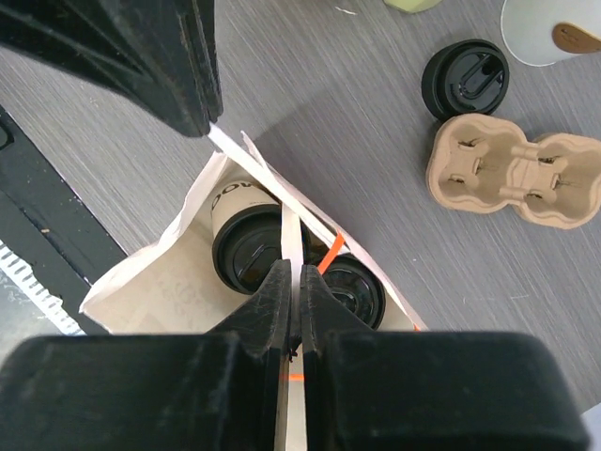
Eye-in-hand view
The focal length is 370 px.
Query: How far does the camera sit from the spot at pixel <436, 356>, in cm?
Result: 3.3 cm.
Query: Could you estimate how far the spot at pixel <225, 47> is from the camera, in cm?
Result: 40.6 cm.
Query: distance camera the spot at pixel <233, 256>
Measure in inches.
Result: 12.0 in.
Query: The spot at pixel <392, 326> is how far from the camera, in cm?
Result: 32.9 cm.
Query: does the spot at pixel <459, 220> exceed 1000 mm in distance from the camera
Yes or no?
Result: No.
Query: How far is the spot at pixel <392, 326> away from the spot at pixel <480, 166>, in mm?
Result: 240 mm.
